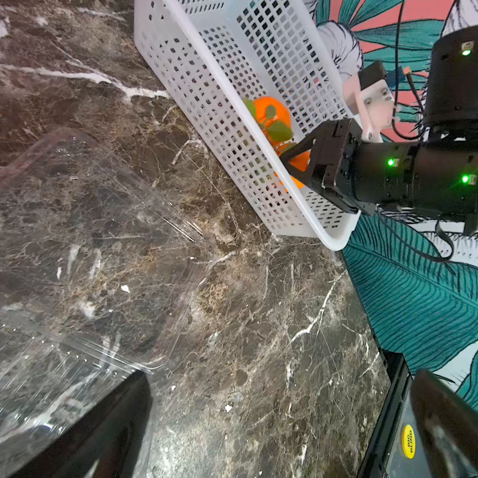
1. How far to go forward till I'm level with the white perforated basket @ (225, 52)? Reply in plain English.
The white perforated basket @ (225, 52) lies ahead of the gripper tips, along the gripper axis, by 40.0cm.
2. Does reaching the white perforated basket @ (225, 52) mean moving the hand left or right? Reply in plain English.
Compared with the jaws, the white perforated basket @ (225, 52) is off to the left.
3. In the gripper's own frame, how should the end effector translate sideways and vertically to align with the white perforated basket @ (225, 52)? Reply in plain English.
To line the gripper up with the white perforated basket @ (225, 52) in its own frame, it should move 7.7cm to the left and 13.0cm up.
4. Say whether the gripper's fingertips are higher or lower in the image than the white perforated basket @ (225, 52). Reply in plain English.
The gripper's fingertips are lower in the image.
